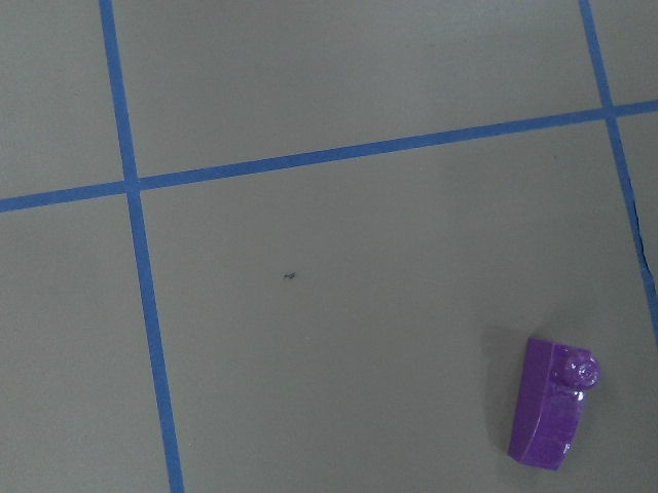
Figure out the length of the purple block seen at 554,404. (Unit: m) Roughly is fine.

0.09

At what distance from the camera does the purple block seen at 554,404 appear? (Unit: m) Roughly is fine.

0.35

